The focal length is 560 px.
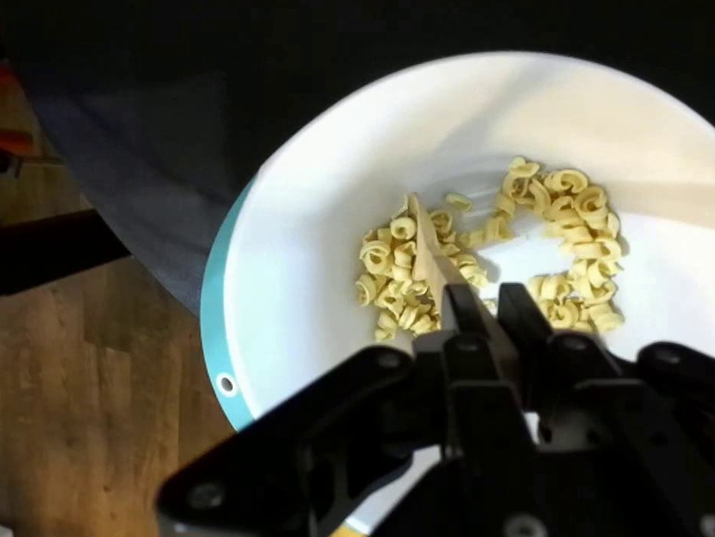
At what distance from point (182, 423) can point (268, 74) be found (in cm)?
149.4

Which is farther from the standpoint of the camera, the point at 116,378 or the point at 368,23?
the point at 116,378

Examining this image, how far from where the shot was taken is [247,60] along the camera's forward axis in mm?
473

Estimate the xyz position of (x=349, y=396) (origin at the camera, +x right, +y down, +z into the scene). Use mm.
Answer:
(-1, 25, 108)

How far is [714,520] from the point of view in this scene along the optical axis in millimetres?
68

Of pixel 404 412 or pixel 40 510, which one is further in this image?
pixel 40 510

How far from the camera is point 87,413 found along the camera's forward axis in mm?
1860

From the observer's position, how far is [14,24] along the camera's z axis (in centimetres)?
54.7

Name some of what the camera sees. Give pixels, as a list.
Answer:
- white bowl (293, 248)
- wooden utensil (430, 248)

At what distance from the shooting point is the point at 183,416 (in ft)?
5.703

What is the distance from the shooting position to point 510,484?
0.076 metres

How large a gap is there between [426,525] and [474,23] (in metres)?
0.398

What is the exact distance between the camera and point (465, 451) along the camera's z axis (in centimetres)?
8.6

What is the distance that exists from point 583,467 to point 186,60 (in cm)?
48.9

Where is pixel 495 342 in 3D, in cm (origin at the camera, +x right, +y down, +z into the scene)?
(3.5, 1.9, 13.9)

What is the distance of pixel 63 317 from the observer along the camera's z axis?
1.790 m

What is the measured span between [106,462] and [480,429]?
2071mm

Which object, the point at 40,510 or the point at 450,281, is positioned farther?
the point at 40,510
